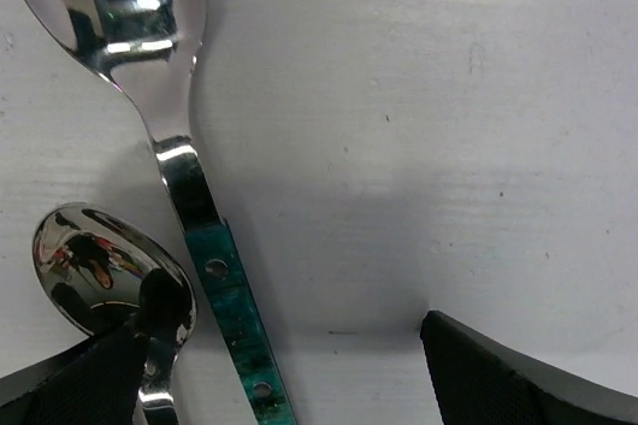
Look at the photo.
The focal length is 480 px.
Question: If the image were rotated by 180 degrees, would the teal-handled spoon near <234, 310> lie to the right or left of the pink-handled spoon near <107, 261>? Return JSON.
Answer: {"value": "left"}

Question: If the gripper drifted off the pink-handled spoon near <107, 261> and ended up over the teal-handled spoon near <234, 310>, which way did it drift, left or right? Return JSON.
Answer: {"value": "right"}

